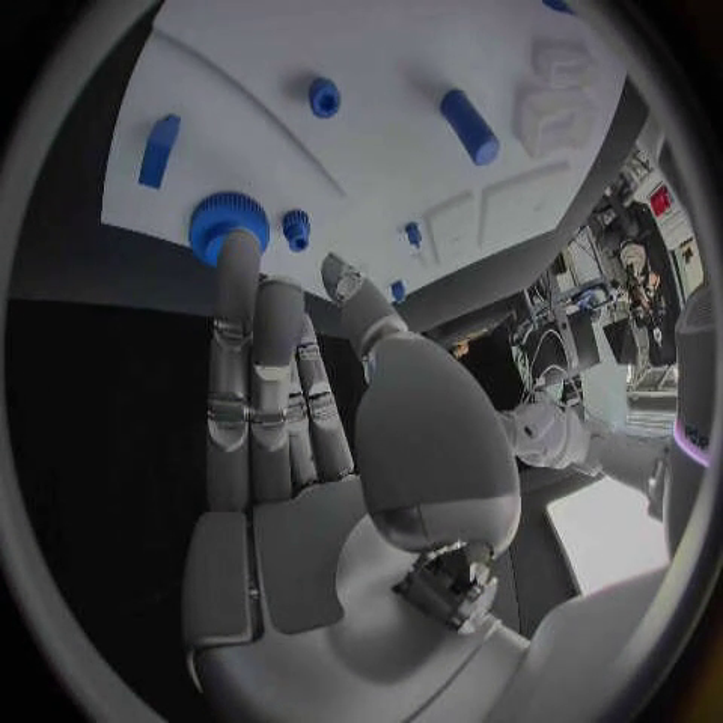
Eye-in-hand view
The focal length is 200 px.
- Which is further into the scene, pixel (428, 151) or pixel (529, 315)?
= pixel (529, 315)
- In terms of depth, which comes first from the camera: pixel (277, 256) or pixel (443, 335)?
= pixel (277, 256)
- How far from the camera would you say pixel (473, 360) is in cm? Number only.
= 254.8
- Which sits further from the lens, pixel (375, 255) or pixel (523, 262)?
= pixel (523, 262)
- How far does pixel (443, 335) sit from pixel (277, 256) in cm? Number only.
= 141.1
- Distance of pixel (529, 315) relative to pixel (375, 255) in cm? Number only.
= 123.0
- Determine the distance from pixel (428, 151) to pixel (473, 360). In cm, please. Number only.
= 291.7
